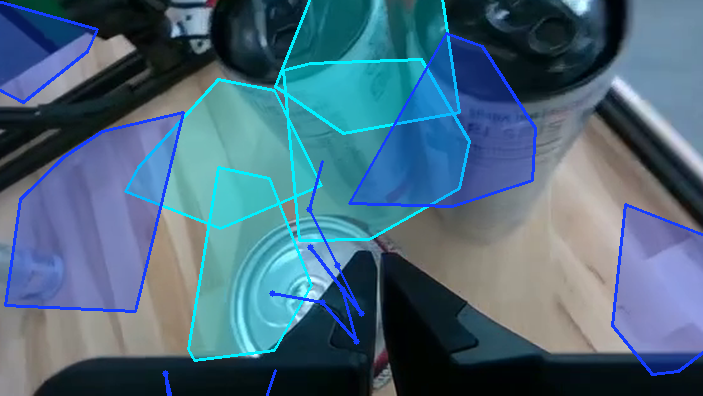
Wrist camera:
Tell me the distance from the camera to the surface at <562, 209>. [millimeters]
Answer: 378 mm
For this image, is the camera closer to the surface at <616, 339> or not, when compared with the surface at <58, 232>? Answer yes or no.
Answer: Yes
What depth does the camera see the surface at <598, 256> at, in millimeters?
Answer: 358 mm
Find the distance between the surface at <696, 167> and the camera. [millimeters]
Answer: 352 mm
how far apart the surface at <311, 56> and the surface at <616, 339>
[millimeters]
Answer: 349 mm
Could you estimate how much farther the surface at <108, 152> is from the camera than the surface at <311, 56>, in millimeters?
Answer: 409 mm
